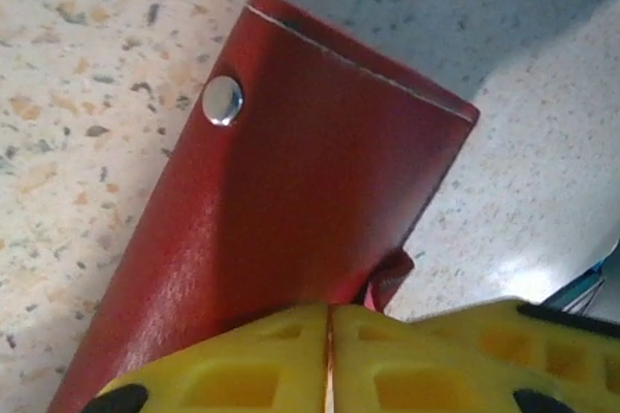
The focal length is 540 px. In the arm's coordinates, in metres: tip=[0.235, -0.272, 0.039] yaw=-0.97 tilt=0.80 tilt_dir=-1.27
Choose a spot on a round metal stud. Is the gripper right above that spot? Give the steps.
Round metal stud: at (224, 100)
Where the gripper would land: (229, 237)
Offset right in the image ≈ -0.004 m
Offset up in the image ≈ 0.042 m
Image right, in the arm's axes = (cos(yaw), sin(yaw)) = (cos(-0.97), sin(-0.97)) = (0.565, -0.825)
Image up, in the arm's axes = (-sin(yaw), cos(yaw)) = (0.825, 0.565)
Move = offset right × image right + offset up × image up = -0.004 × (0.565, -0.825) + 0.042 × (0.825, 0.565) = (0.032, 0.027) m
Target = tip + move = (0.235, -0.272) + (0.032, 0.027) = (0.267, -0.245) m
Distance to move = √(0.032² + 0.027²) = 0.042 m
Lined up (within 0.02 m)? 0.042 ≥ 0.02, so no
